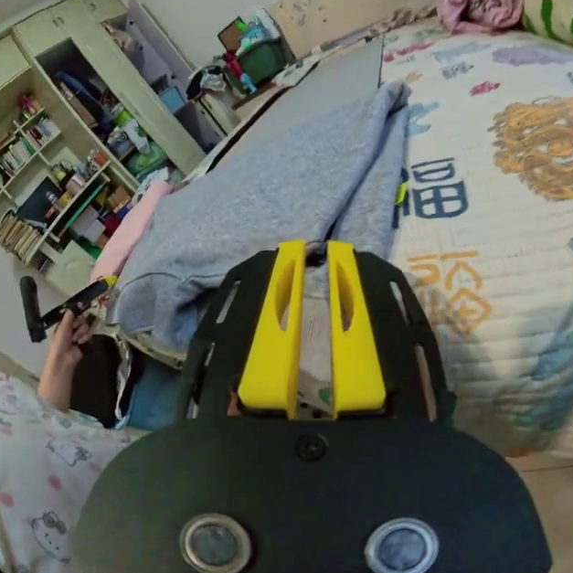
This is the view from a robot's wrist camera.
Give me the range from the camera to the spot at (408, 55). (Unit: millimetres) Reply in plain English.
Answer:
The spot at (408, 55) has a depth from the camera of 470 millimetres.
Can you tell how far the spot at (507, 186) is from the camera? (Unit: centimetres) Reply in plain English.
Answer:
The spot at (507, 186) sits 15.8 centimetres from the camera.
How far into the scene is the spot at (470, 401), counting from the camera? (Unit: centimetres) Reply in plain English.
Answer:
The camera sees the spot at (470, 401) at a depth of 12.9 centimetres.
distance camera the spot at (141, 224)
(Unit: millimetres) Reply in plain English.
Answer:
The camera is separated from the spot at (141, 224) by 662 millimetres.
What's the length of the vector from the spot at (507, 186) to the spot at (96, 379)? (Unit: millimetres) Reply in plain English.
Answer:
The 3D distance between the spot at (507, 186) and the spot at (96, 379) comes to 1097 millimetres.
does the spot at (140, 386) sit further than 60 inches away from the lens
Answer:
No
